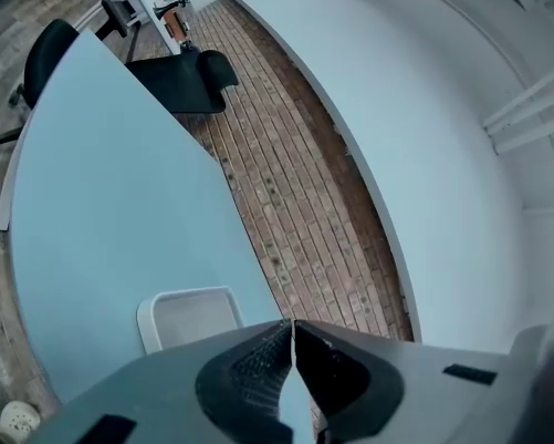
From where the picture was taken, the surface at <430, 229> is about 686 mm away.
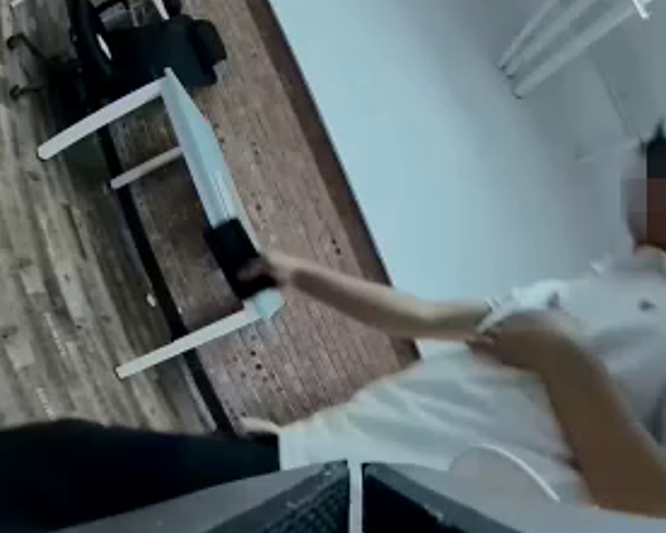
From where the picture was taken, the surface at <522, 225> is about 2379 mm away.
